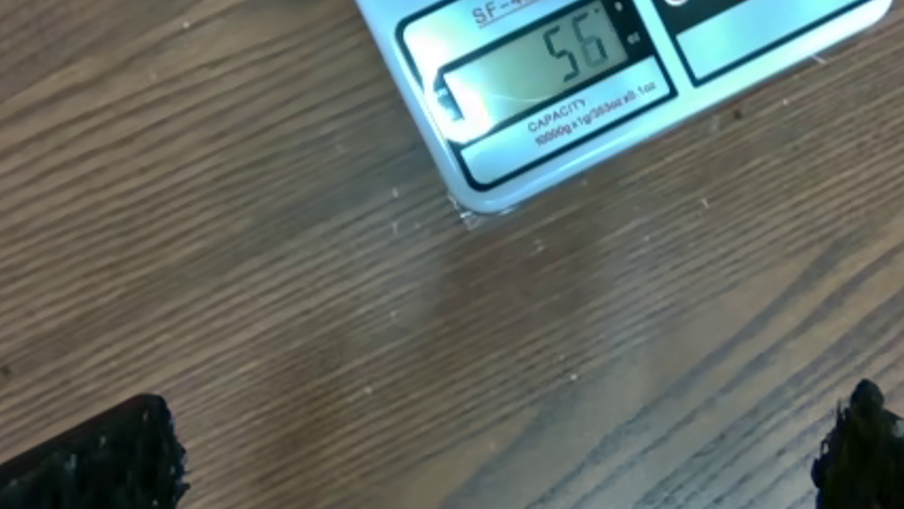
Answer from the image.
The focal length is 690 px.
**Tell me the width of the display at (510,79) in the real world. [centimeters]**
It's about 2.1 centimeters across.

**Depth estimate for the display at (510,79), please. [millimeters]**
Depth: 203 millimeters.

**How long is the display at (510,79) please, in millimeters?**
Estimated 55 millimeters.

